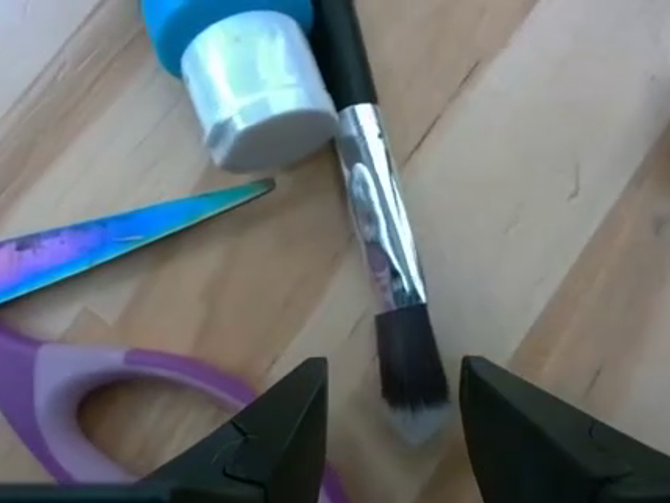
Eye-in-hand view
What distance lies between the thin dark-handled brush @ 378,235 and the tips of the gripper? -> 1.2 inches.
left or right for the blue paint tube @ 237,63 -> Left.
